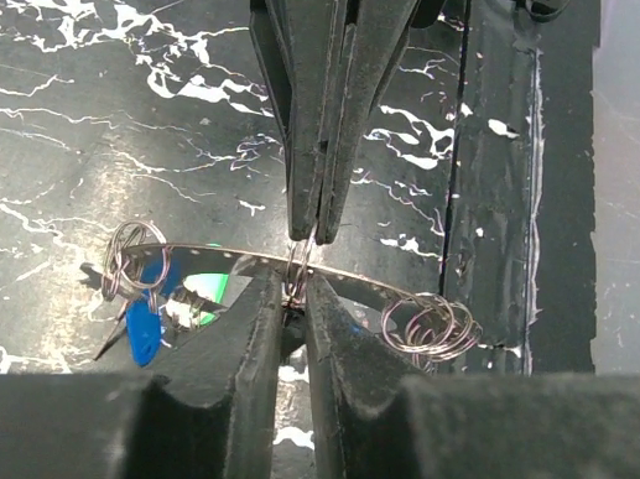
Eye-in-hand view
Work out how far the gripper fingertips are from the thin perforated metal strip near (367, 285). 19.0cm.
